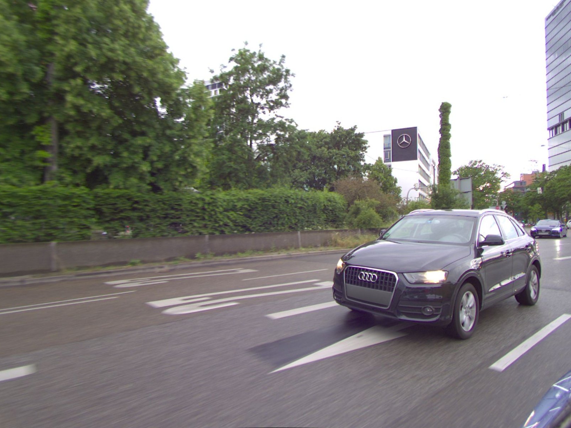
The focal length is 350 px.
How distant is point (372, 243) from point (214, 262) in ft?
26.5

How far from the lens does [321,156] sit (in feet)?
130

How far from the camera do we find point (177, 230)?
13.7 m

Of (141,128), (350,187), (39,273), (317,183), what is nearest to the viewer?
(39,273)

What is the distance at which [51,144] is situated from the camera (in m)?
11.5

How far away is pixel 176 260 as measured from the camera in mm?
12205

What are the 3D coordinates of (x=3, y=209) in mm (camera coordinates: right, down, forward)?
(-7886, -129, 9775)

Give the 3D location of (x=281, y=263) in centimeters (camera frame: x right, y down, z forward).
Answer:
(-16, 163, 1225)

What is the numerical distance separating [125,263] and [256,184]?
30.7 feet

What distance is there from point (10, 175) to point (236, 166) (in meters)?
9.60

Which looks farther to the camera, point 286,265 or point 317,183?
point 317,183

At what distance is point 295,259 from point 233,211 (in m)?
3.63

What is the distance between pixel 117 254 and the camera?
1113 centimetres

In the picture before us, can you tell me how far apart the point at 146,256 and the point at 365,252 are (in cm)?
893

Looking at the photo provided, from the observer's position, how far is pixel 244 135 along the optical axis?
18.8 meters

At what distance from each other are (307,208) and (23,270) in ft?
43.0

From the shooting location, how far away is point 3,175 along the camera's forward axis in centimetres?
1051

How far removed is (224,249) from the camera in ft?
45.6

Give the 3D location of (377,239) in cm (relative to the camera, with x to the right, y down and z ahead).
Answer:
(144, 39, 562)

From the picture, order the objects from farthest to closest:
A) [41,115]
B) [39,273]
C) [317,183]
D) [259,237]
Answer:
1. [317,183]
2. [259,237]
3. [41,115]
4. [39,273]

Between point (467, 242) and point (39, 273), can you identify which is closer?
point (467, 242)

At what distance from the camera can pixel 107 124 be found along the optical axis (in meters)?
11.9

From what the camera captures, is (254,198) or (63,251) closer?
(63,251)
